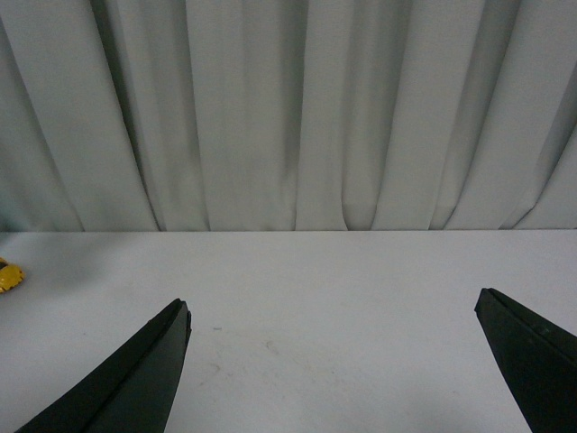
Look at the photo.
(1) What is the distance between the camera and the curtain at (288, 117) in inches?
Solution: 19.1 inches
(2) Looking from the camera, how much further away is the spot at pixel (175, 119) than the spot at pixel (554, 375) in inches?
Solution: 16.4 inches
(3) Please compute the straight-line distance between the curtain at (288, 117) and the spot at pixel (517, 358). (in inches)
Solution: 17.2 inches
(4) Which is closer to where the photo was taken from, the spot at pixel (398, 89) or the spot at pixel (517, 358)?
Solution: the spot at pixel (517, 358)
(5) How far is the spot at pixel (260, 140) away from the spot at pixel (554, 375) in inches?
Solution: 17.9 inches
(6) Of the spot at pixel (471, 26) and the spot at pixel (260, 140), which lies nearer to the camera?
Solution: the spot at pixel (471, 26)
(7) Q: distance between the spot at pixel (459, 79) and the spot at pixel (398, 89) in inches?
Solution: 2.8 inches
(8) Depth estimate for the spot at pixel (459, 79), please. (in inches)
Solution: 17.0 inches
